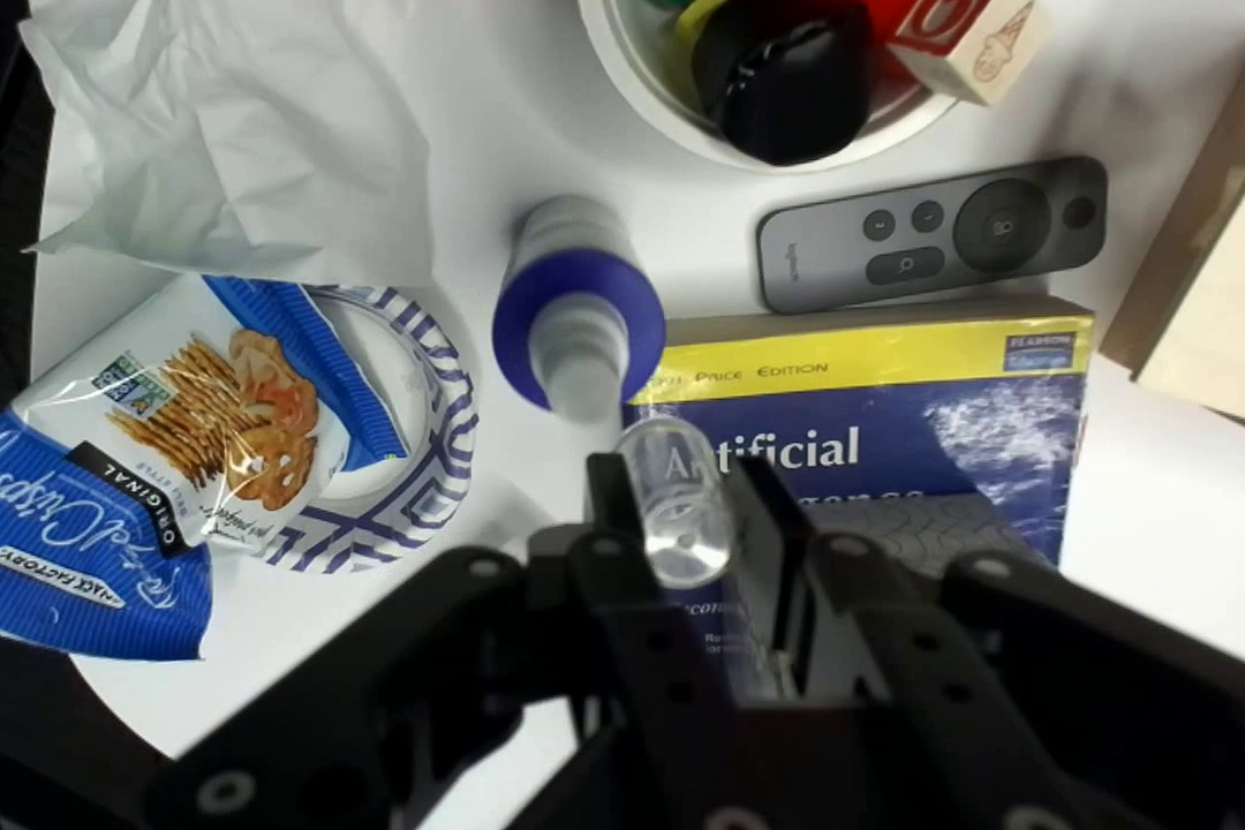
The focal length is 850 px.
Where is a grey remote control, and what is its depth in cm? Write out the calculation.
Pixel: (932, 235)
Endpoints: (759, 266), (1106, 205)
Size in pixels = sqrt((1106 - 759)^2 + (266 - 205)^2) = 352 px
True size: about 14.0 cm
Distance from the camera = focal length * true size / size in pixels = 850 * 14.0 / 352 = 33.8 cm
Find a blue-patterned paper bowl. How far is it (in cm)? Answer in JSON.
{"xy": [442, 461], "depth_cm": 38.3}
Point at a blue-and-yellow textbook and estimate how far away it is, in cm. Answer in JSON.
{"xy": [885, 405], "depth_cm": 34.4}
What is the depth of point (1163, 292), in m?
0.338
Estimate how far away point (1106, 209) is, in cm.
34.5
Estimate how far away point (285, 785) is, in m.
0.082
